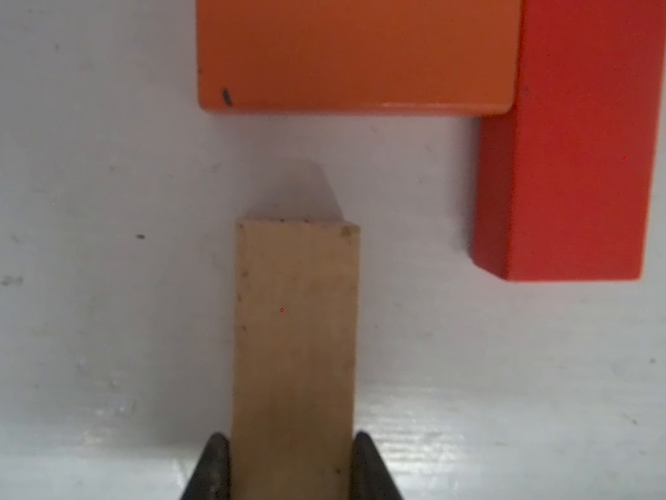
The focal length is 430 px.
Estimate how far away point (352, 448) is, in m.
0.09
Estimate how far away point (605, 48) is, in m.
0.08
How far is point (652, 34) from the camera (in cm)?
8.1
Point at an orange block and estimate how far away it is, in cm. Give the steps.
Location: (338, 23)
Edges: (197, 19), (518, 25)
Size in pixels = √((518 - 197)² + (25 - 19)²) = 321 px
True size ≈ 5.9 cm
Distance from the camera = focal length · true size / size in pixels = 430 · 5.9 / 321 = 7.9 cm
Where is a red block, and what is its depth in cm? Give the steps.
Location: (567, 153)
Edges: (514, 106), (657, 121)
Size in pixels = √((657 - 514)² + (121 - 106)²) = 144 px
True size ≈ 2.9 cm
Distance from the camera = focal length · true size / size in pixels = 430 · 2.9 / 144 = 8.7 cm
